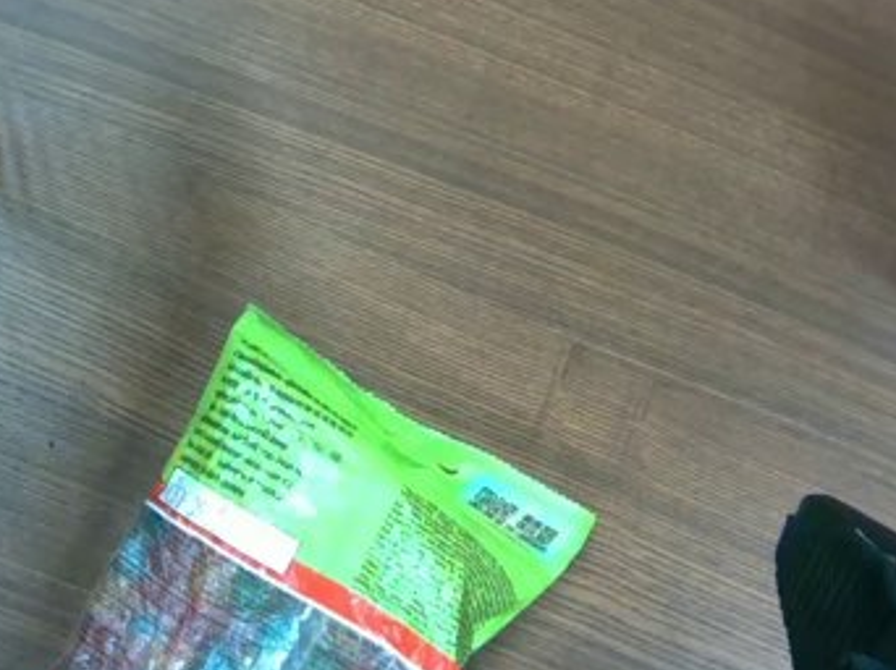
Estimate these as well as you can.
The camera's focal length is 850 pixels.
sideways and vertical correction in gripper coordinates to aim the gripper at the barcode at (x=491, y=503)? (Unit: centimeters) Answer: right 4.5 cm; down 13.4 cm
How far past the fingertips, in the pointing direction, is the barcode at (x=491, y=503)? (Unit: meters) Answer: 0.150 m
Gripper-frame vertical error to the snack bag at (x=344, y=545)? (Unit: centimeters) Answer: down 13.2 cm
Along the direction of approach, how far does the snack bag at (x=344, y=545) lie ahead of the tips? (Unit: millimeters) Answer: 130 mm
